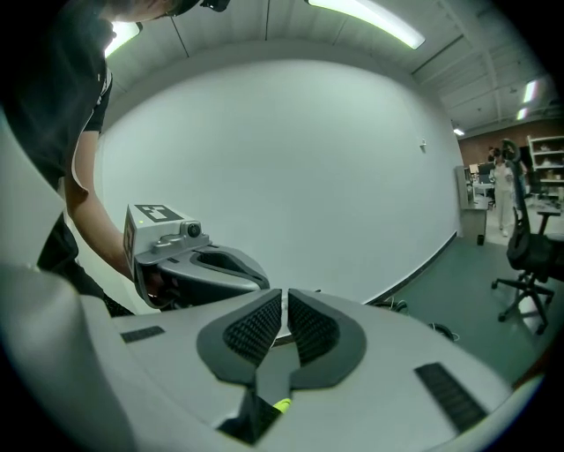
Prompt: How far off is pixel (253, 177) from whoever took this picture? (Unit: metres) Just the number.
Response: 0.693

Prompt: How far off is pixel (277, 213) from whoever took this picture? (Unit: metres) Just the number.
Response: 0.729

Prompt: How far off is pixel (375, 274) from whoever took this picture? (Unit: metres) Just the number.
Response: 0.862

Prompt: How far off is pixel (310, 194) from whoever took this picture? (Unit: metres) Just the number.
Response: 0.740

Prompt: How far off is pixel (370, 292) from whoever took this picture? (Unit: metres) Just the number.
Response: 0.877

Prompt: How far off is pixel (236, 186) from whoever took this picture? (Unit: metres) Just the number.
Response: 0.688

